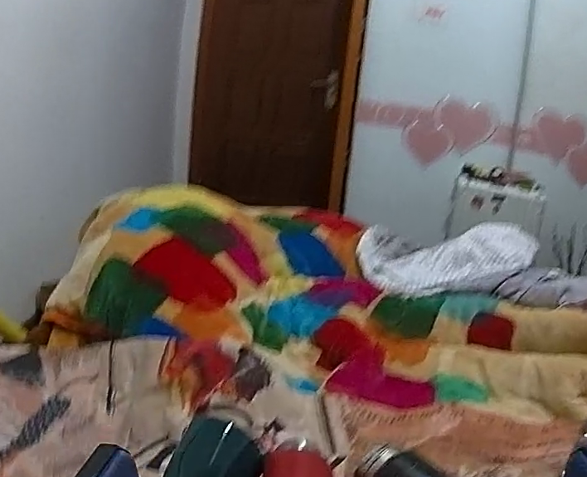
Question: Does the colourful patchwork quilt at (317, 302) or the dark green cup at (207, 476) sit farther from the camera?
Answer: the colourful patchwork quilt

Question: camera to the spot at (371, 147) distance pls
(in mm) A rough figure will do.
Answer: 2208mm

Question: Depth to the spot at (388, 404), please. (in mm) A rough figure will do.
Answer: 652mm

Question: Is the spot at (102, 226) more than 600mm from where the picture was taken? Write 1 for yes and 0 for no.
Answer: 1

Question: What's the depth of the spot at (245, 138) in this frame? (in mm) A rough figure will do.
Answer: 2888mm

Question: From the camera's point of view, which is nearer: the spot at (472, 147) or the spot at (109, 298)?
Answer: the spot at (109, 298)

